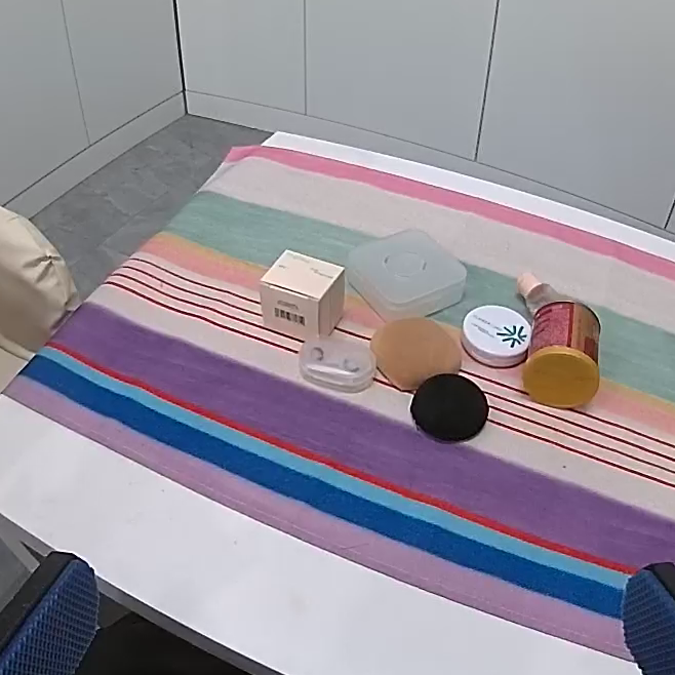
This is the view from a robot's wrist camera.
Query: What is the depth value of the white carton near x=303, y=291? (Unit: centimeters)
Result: The camera is 45.7 centimeters from the white carton near x=303, y=291.
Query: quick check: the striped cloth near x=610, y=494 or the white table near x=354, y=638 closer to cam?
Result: Closer: the white table
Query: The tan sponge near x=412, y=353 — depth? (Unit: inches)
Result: Estimated at 18.5 inches.
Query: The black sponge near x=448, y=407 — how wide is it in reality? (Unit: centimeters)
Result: Something like 5.6 centimeters.
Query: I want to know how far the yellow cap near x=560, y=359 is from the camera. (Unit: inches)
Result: About 16.8 inches.
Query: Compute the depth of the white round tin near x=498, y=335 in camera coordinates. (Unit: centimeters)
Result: That's 48.4 centimeters.
